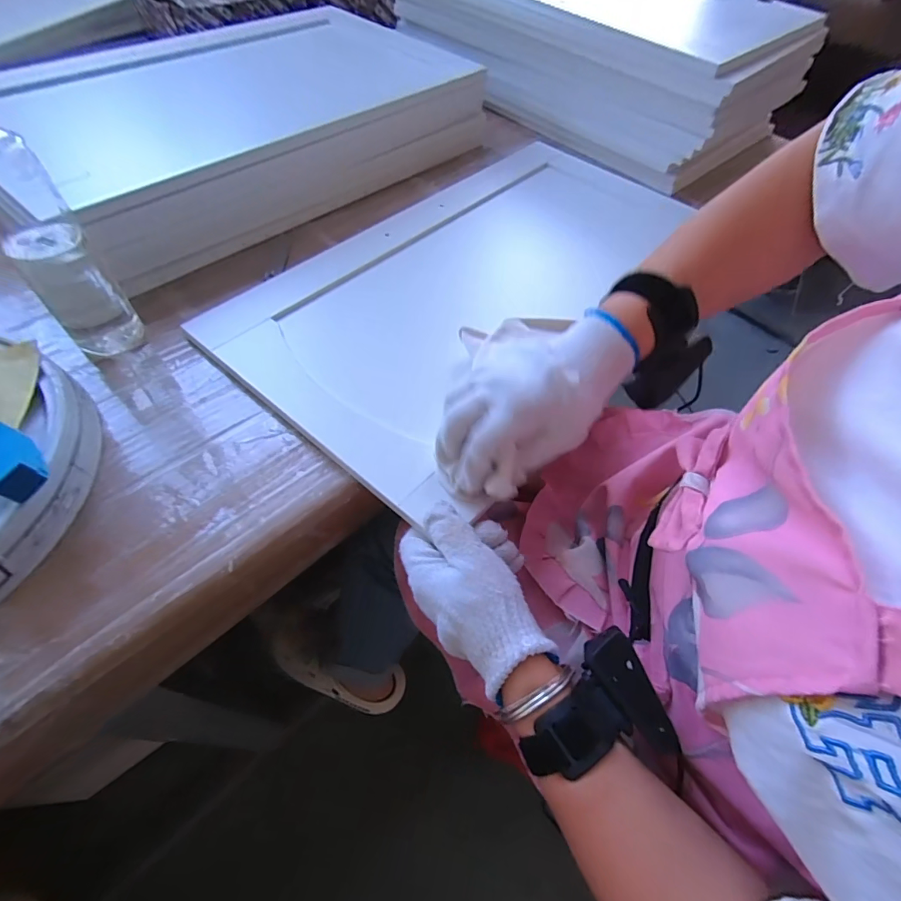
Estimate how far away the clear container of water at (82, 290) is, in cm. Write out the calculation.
Edges: (30, 227), (122, 354)
Physical size ≈ 13.9 cm
Size in the image = √((122 − 30)² + (354 − 227)²) = 157 px
Focal length ≈ 460 px
Distance from the camera = focal length × physical size ÷ size in the image = 460 × 13.9 ÷ 157 = 40.7 cm
